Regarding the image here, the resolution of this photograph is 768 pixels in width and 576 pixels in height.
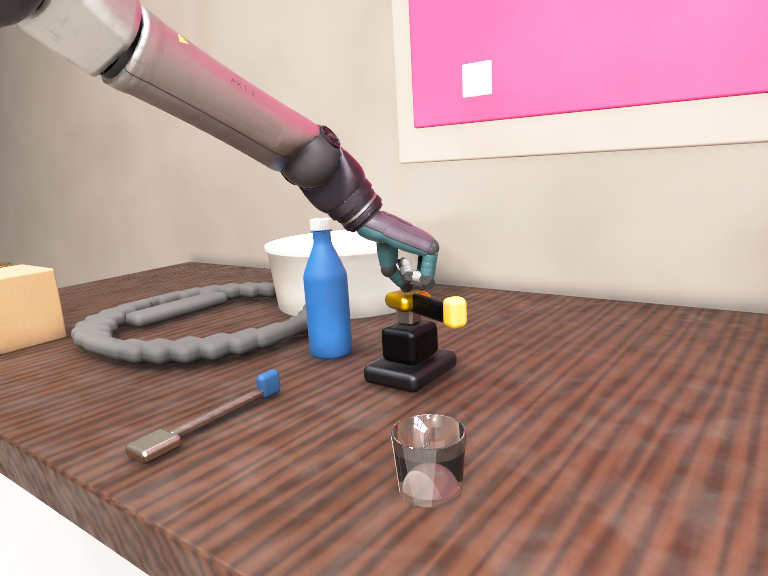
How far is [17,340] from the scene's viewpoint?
3.311 ft

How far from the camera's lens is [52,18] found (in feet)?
1.439

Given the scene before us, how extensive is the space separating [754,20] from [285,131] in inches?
32.23

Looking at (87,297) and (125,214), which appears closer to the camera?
(87,297)

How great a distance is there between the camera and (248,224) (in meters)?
1.737

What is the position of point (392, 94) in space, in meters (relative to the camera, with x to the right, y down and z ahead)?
(0.021, -0.470, 1.330)

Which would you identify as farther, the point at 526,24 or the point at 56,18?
the point at 526,24

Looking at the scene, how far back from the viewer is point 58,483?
59.2 cm

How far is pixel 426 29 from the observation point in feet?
4.048

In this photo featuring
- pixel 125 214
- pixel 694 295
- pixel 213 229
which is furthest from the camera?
pixel 125 214

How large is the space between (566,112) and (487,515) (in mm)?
878

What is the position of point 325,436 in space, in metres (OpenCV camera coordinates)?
(-0.066, 0.169, 0.622)

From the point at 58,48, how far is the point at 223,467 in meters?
0.417

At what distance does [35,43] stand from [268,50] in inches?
54.71

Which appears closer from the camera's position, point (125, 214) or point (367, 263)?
point (367, 263)

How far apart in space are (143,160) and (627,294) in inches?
67.00

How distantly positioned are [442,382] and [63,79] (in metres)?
2.217

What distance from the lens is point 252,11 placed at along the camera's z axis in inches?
60.53

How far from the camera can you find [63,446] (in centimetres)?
63.6

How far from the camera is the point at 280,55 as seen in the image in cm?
151.2

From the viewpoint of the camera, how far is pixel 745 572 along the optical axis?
38.9cm

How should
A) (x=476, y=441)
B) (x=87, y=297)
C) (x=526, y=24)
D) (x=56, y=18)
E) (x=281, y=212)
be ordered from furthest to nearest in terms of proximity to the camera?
(x=281, y=212) > (x=87, y=297) > (x=526, y=24) > (x=476, y=441) > (x=56, y=18)

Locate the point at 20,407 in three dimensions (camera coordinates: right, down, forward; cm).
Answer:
(-50.0, 16.5, 75.5)
